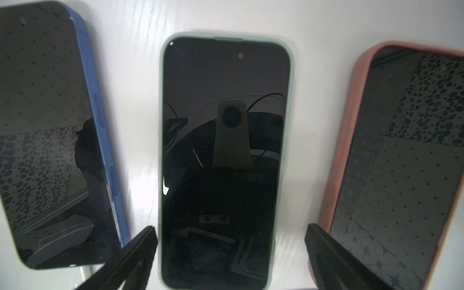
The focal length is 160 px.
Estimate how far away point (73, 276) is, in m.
0.12
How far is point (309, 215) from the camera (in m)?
0.11
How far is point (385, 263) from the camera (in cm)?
10.7
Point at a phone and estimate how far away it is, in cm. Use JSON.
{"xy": [226, 76], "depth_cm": 9.4}
